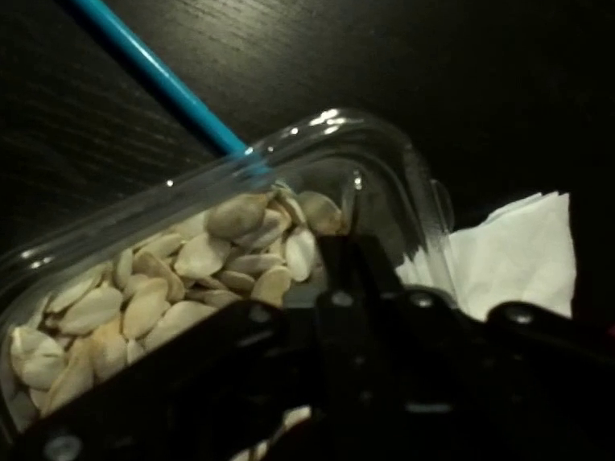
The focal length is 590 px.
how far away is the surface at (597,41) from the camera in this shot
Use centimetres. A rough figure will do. 31 centimetres or so.
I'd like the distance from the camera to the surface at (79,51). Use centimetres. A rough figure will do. 18 centimetres from the camera.
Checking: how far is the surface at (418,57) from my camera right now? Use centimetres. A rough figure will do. Approximately 25 centimetres.
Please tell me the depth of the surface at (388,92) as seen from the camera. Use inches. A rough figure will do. 10 inches.
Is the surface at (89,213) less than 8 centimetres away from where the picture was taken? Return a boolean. false
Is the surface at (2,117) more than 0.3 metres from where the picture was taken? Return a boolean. false
